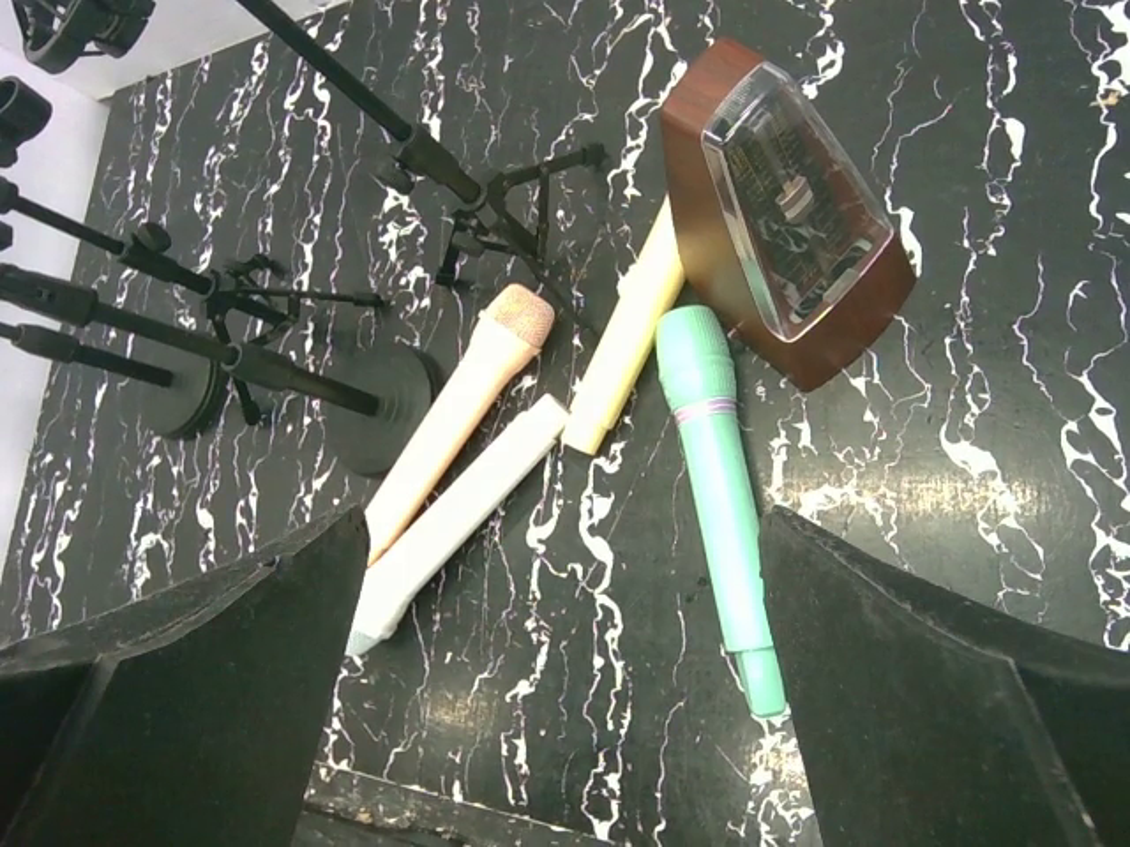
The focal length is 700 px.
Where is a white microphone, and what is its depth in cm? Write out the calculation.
Location: (401, 572)
Opposite edges: (430, 509), (465, 539)
Apparent size = sqrt((465 - 430)^2 + (539 - 509)^2) = 46 px
Real size ≈ 3.2 cm
Depth = focal length * real size / apparent size = 700 * 3.2 / 46 = 48.7 cm
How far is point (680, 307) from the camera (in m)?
0.417
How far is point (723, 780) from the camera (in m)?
0.389
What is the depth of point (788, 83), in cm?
25.1
